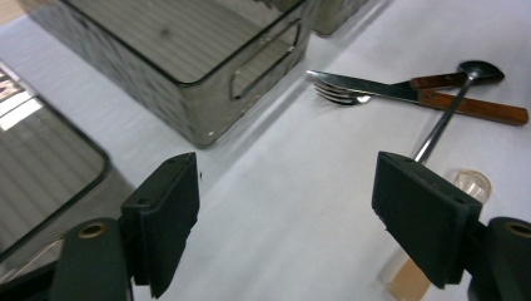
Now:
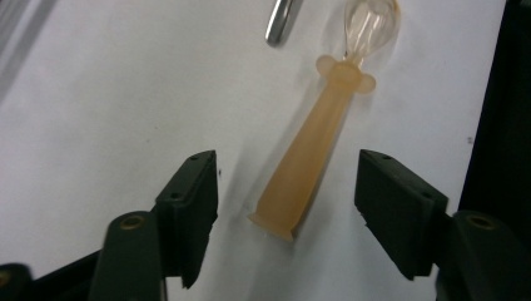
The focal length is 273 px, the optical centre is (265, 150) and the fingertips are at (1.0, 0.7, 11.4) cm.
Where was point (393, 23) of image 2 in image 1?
[488, 195]
